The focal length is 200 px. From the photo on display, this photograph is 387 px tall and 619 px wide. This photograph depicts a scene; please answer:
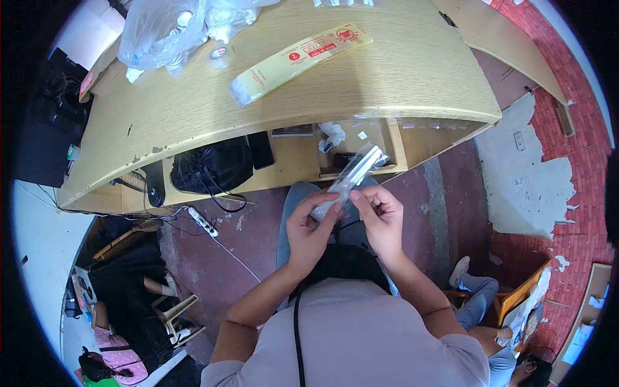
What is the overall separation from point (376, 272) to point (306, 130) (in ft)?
1.785

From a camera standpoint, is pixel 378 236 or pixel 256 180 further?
pixel 256 180

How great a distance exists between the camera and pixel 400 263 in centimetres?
28.3

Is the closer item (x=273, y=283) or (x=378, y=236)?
(x=378, y=236)

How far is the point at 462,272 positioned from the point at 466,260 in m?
0.093

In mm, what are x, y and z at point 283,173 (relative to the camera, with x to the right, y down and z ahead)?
(-123, -87, 680)

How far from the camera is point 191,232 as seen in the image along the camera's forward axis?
1206mm

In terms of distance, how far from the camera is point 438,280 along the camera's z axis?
3.781ft

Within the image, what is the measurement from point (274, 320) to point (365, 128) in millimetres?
680

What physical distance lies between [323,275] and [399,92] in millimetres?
386

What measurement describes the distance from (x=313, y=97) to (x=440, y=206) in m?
1.334

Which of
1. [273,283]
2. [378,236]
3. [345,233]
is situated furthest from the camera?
[345,233]

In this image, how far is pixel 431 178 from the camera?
1.258m

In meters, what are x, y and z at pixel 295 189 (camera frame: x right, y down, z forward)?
(-0.077, -0.030, 0.673)

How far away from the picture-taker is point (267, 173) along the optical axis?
682 millimetres

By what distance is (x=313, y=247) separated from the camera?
11.31 inches

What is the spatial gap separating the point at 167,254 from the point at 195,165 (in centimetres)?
118.5

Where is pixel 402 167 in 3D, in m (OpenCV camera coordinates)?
(0.322, -0.117, 0.702)

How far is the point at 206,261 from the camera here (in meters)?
1.221

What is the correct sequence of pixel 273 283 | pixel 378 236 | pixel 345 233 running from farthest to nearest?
pixel 345 233
pixel 273 283
pixel 378 236

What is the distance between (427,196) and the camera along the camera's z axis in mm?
1240

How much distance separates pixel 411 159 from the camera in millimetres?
656

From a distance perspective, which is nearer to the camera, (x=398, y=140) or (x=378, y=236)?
(x=378, y=236)
